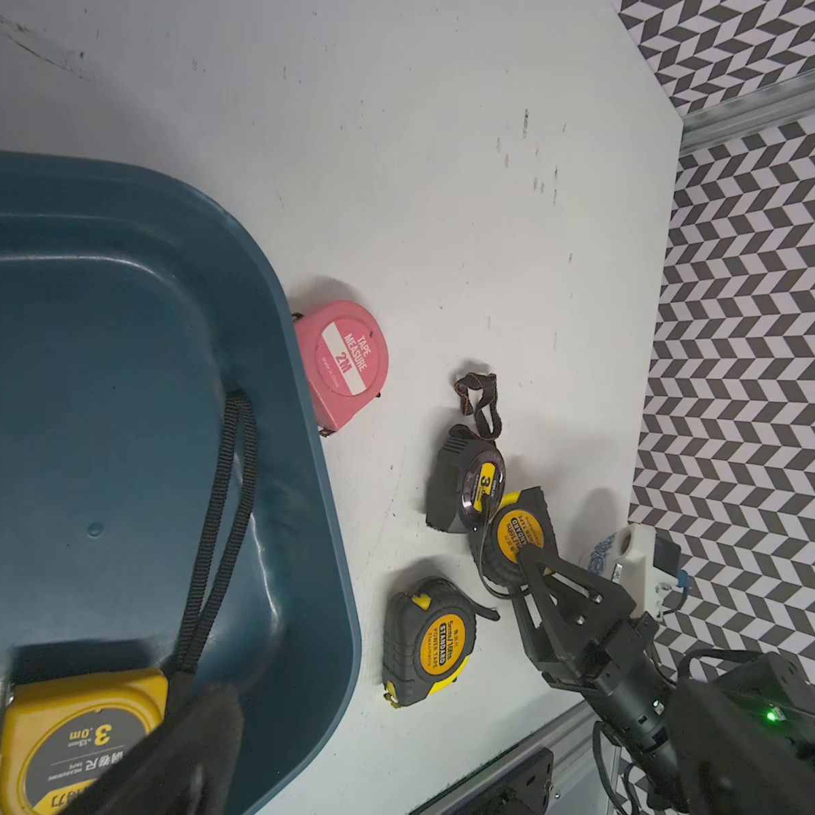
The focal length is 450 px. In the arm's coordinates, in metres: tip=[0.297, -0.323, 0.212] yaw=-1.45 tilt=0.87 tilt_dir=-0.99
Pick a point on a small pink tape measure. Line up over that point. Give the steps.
Small pink tape measure: at (341, 337)
Going straight down, the gripper lands at: (144, 505)
Error right in the picture: about 0.105 m
Error up in the picture: about 0.079 m
Picture right, in the arm's axes = (cos(yaw), sin(yaw)) = (cos(-1.45), sin(-1.45)) = (0.121, -0.993)
Picture up, in the arm's axes = (-sin(yaw), cos(yaw)) = (0.993, 0.121)
Move = error right * picture right + error up * picture up = 0.105 * (0.121, -0.993) + 0.079 * (0.993, 0.121) = (0.091, -0.095) m
Goal = tip + move = (0.297, -0.323) + (0.091, -0.095) = (0.388, -0.418) m
Distance to move = sqrt(0.091^2 + (-0.095)^2) = 0.132 m
Lined up to begin with (within 0.02 m)? 0.132 >= 0.02, so no
